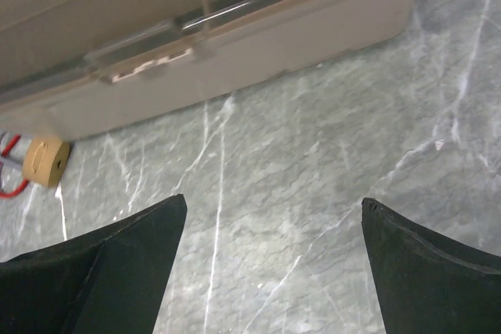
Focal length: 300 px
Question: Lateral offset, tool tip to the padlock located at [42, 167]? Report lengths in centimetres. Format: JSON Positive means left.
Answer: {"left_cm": 27.5}

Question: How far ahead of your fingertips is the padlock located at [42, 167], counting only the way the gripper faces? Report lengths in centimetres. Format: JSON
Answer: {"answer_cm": 14.0}

